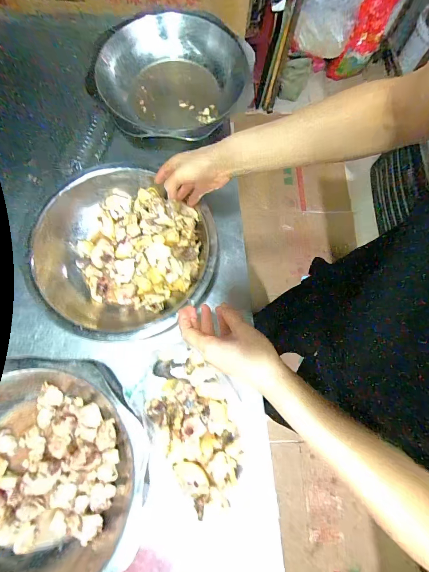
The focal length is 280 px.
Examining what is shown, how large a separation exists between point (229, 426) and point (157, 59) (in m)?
0.843

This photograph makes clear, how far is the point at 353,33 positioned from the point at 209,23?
1.761m

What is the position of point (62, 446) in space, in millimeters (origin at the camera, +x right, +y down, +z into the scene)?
(-255, 269, 475)

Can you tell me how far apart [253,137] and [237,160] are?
0.113ft

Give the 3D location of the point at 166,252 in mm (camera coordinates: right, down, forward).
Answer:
(-90, -62, 527)

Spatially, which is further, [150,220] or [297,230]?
[297,230]

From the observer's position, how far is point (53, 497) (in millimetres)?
450

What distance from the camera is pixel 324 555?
3.908 feet

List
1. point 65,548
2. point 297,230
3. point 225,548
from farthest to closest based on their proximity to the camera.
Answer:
1. point 297,230
2. point 225,548
3. point 65,548

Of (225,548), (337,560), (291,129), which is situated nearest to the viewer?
(291,129)

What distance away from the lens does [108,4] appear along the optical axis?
118.8cm

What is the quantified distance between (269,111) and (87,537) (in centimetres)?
220.3

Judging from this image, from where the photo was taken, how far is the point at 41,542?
0.448 metres

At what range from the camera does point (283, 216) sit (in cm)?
160.8

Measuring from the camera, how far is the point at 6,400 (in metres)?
0.487

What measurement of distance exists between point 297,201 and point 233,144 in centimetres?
131.7

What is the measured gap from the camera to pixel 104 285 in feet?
1.783

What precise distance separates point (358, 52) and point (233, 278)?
89.67 inches

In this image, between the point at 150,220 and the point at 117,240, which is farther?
the point at 117,240

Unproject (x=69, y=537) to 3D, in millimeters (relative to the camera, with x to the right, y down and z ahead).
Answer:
(-229, 397, 448)

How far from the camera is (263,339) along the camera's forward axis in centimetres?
32.8

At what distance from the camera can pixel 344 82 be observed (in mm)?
2131

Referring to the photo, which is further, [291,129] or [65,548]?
[65,548]
